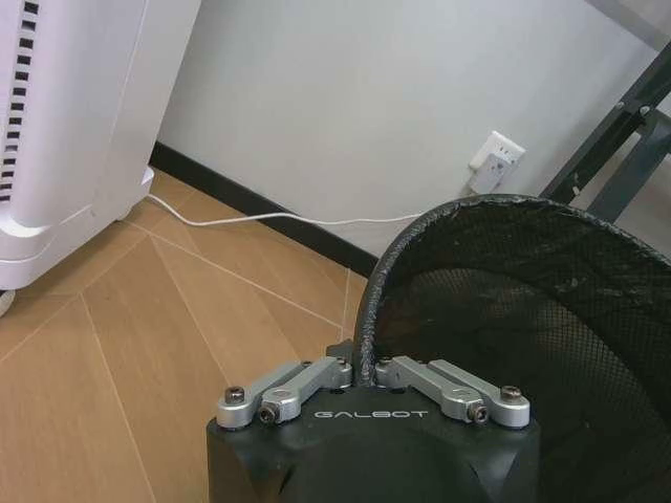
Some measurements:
Query: how far away is the spot at (577, 190) from the camera in this shot
Answer in a sentence.
Result: I'd estimate 0.698 metres.
Query: Estimate the camera's range to the spot at (293, 331). Tell me briefly.
Result: Estimated at 0.727 metres.
Query: Roughly how far is the trash bin at pixel (524, 304) from the spot at (535, 304) in the actual scene? Tell me briefly.
Result: ~0.007 metres
